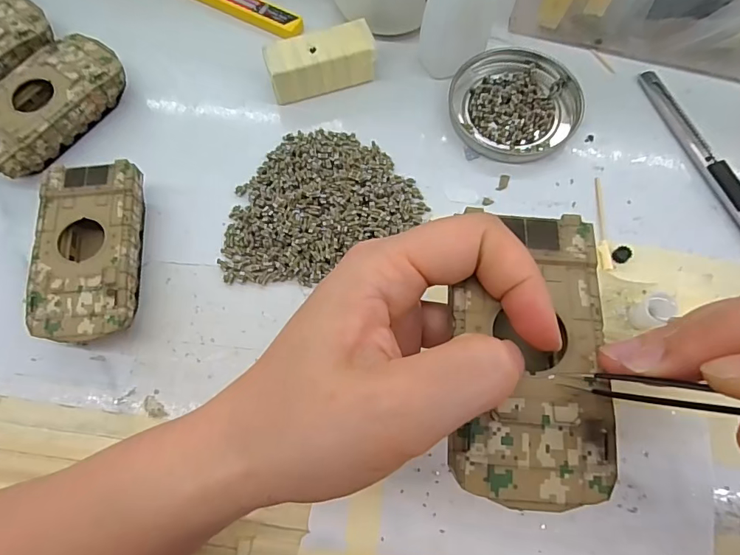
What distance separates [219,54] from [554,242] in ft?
0.843

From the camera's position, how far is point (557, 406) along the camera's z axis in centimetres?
13.8

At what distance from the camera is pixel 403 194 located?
26.7 cm

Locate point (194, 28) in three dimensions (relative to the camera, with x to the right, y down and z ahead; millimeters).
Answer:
(-119, -167, 313)

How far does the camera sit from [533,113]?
28.9 centimetres

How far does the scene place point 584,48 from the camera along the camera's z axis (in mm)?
314

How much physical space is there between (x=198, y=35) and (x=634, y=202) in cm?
29.7

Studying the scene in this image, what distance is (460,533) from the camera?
8.09 inches

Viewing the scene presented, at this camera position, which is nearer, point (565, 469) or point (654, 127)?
point (565, 469)

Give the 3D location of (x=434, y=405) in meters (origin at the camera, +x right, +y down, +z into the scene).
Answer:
(0.016, 0.032, 0.109)

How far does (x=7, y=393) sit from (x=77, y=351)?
4.1cm

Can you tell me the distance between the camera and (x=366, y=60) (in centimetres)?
28.3

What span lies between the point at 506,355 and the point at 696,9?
28.3 cm

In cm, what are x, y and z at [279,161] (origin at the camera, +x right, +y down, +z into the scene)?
(-5.4, -6.8, 27.1)

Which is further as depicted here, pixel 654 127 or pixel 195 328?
pixel 654 127

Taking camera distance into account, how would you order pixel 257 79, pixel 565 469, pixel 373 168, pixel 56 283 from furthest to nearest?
pixel 257 79, pixel 373 168, pixel 56 283, pixel 565 469

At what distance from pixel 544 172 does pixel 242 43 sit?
8.33 inches

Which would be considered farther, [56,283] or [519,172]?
[519,172]

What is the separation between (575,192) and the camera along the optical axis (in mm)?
273

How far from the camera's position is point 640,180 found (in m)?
0.275

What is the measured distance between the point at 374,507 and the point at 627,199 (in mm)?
224

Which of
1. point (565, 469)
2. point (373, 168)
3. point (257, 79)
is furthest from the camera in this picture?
point (257, 79)

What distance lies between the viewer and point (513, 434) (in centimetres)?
13.6
